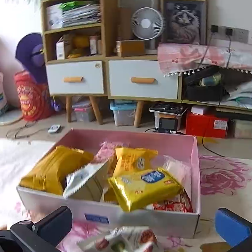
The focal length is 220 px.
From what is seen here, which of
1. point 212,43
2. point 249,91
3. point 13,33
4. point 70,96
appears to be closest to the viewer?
point 249,91

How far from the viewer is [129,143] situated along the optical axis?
430mm

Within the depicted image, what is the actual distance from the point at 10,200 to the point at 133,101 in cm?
102.6

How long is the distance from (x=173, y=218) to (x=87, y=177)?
12.2 centimetres

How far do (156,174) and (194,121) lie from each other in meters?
0.915

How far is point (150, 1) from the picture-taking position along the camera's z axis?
1.146 m

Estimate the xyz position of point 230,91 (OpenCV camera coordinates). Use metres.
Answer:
(0.534, -0.190, 1.043)

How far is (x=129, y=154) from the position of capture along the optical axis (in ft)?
1.155

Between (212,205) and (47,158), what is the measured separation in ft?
0.848

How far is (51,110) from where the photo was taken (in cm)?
153.1

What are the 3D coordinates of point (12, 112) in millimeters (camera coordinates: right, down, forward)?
(-958, -138, 1683)

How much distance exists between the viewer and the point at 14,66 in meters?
1.635

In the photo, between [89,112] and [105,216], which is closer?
[105,216]

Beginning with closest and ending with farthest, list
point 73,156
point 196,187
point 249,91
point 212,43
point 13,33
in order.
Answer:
point 196,187 → point 73,156 → point 249,91 → point 212,43 → point 13,33

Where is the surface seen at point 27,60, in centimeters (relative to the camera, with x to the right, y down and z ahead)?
(-63.6, -44.1, 128.3)

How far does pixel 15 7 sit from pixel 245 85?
1.736m

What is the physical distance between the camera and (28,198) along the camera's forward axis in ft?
0.929

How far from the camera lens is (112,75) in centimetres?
116.2

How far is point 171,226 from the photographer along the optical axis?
0.780 feet

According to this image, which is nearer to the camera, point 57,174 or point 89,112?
point 57,174

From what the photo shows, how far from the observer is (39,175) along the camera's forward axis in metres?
0.294

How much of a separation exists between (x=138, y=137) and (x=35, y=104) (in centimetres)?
124.1

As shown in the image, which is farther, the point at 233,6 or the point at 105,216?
the point at 233,6
